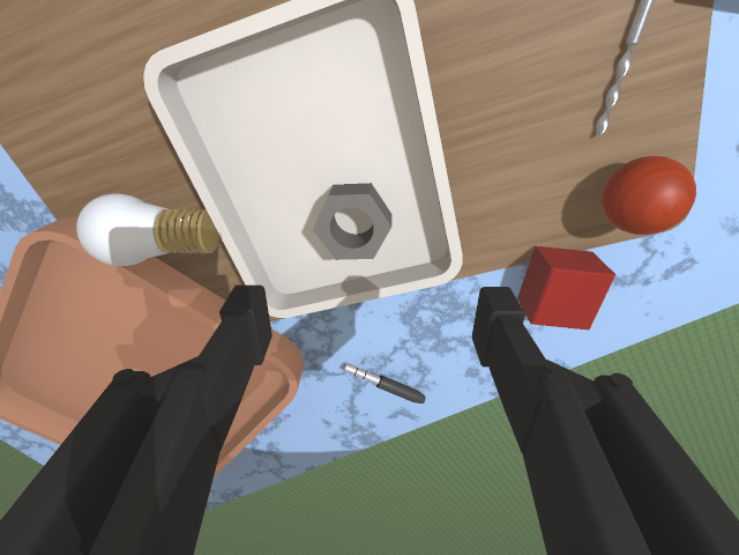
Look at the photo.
Say which is nearer to the lens: the plug @ (387,384) or the point at (410,162). point at (410,162)
At what distance from the camera does the tray @ (306,135) appear in cm? Digits only. 20.8
Which sits in front relative to the camera, the block @ (564,287) or the point at (443,47)? point at (443,47)
The ball @ (648,194) is how far from the camera in cm? Digits only. 18.1
Which is at less depth: the point at (450,383) or the bulb @ (142,230)? bulb @ (142,230)
how far between the nut @ (348,241) and the bulb @ (142,230)
Give it in cm. Digits only. 11.2
